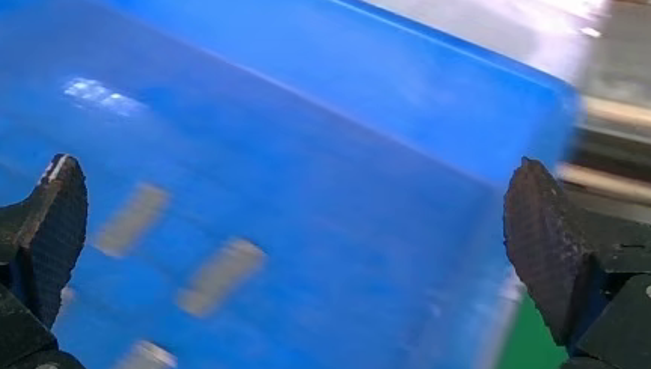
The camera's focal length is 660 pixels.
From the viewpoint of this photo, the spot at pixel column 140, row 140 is 0.37 meters away.
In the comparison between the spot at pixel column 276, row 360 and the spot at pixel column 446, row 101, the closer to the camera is the spot at pixel column 276, row 360.
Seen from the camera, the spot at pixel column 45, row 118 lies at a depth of 0.37 meters.
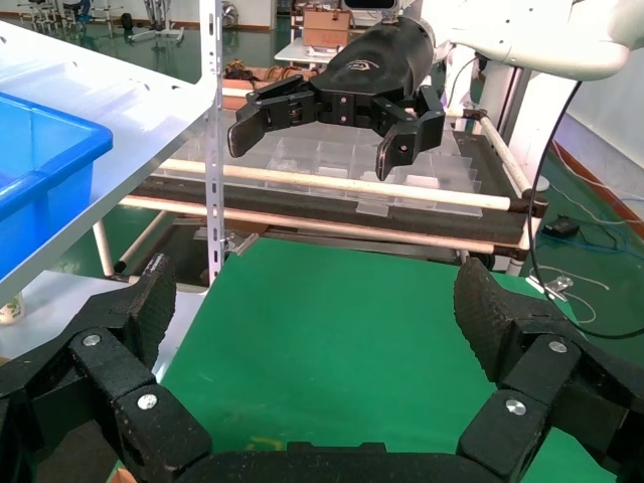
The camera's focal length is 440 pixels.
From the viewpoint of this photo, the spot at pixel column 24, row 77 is 0.50 meters away.
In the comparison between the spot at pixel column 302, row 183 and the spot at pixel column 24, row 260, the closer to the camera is the spot at pixel column 24, row 260.
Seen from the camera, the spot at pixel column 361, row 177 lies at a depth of 0.92 meters.
